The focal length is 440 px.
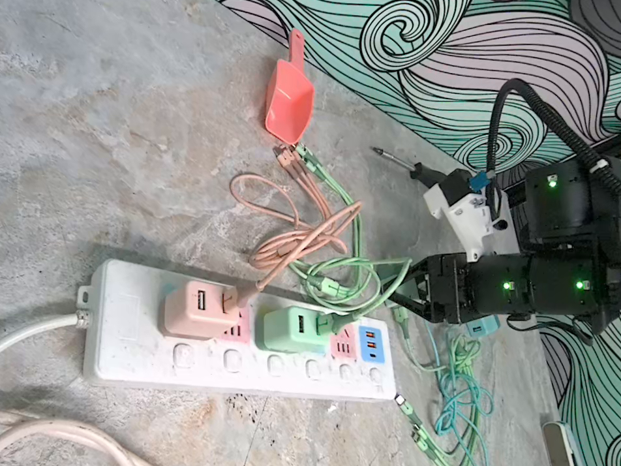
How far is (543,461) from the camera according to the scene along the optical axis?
660 mm

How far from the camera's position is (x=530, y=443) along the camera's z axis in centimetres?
65.1

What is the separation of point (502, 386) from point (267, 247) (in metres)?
0.441

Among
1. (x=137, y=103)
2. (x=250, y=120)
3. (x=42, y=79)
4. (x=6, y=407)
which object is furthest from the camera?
(x=250, y=120)

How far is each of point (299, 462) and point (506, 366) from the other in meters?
0.443

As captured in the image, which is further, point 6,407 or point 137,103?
point 137,103

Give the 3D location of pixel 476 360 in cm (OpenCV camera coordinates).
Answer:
(23.2, 17.2, 63.2)

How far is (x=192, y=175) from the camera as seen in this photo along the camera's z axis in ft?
1.333

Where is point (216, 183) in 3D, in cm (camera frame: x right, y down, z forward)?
(-9.2, -4.3, 42.3)

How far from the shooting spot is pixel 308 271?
44.1 centimetres

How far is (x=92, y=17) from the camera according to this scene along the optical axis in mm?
396

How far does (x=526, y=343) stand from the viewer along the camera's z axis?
75.7cm

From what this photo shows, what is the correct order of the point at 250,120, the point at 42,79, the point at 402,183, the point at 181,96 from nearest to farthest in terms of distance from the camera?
the point at 42,79
the point at 181,96
the point at 250,120
the point at 402,183

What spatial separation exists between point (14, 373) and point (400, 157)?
1.878 ft

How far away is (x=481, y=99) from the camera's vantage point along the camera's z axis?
0.768 meters

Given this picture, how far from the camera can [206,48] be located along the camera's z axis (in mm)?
483

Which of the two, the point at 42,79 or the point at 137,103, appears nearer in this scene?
the point at 42,79

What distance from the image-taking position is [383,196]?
2.035 ft

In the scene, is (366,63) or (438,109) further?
(438,109)

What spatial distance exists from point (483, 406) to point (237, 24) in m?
0.549

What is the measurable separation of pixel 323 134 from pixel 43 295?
38.7 cm

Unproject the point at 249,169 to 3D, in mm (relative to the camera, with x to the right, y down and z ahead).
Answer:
(-65, -59, 460)

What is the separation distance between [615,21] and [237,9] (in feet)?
1.651
